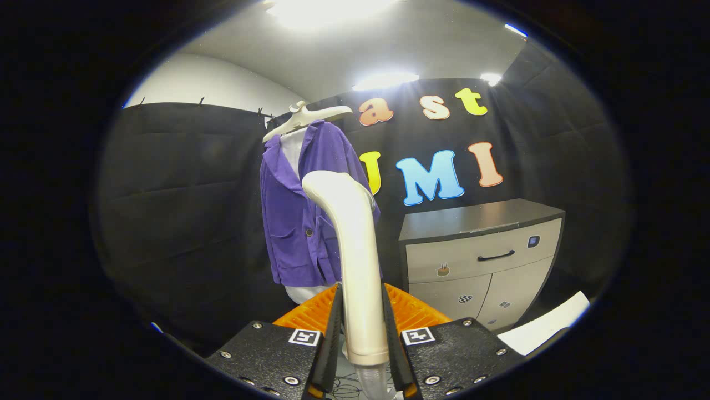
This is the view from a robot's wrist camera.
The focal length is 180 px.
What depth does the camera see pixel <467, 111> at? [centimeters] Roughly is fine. About 81 centimeters
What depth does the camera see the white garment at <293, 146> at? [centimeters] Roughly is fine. About 56 centimeters
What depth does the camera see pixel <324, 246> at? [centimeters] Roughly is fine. About 50 centimeters
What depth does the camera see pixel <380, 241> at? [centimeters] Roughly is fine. About 106 centimeters
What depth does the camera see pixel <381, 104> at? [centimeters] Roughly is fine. About 104 centimeters
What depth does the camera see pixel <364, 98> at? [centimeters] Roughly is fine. About 108 centimeters
